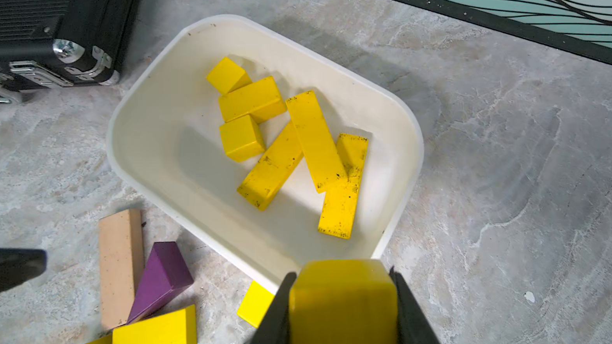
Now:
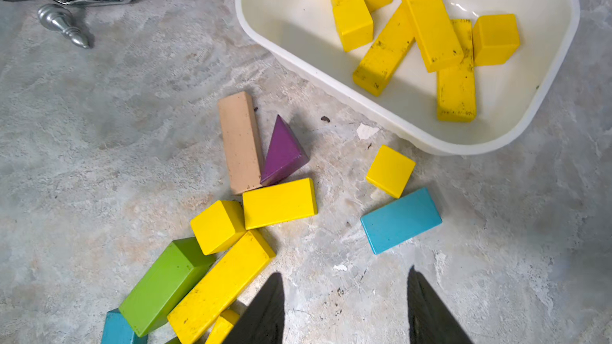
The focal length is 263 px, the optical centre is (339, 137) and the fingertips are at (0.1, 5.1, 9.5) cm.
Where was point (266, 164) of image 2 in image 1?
[137, 299]
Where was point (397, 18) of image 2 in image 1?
[286, 134]
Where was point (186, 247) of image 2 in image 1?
out of view
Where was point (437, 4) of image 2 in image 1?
[321, 125]
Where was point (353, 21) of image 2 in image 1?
[238, 141]
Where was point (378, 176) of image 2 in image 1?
[247, 312]
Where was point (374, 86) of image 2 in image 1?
[255, 204]
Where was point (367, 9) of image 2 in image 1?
[253, 127]
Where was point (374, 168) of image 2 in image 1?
[244, 303]
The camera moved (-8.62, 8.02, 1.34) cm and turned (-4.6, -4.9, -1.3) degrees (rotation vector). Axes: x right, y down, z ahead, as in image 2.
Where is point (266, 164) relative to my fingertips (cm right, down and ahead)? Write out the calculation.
Match in image 1: (137, 299)
Lens distortion: small, but non-square pixels can throw off triangulation
Depth ~ 22.0 cm
Right of the camera ~ -6.1 cm
Down from the camera ~ 2.1 cm
From the fingertips = (right, down, depth) - fingertips = (-6.1, 2.1, 22.0) - (0.1, 5.1, 9.5) = (-6.2, -3.0, 12.5) cm
Is that point where the fingertips would close? no
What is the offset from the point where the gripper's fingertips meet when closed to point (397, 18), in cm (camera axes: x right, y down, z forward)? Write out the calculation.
Match in image 1: (286, 134)
Lens distortion: small, but non-square pixels can throw off triangulation
Depth ~ 25.2 cm
Right of the camera ~ 5.6 cm
Down from the camera ~ -10.6 cm
From the fingertips = (right, down, depth) - fingertips = (5.6, -10.6, 25.2) - (0.1, 5.1, 9.5) = (5.5, -15.7, 15.7) cm
Is that point where the fingertips would close? no
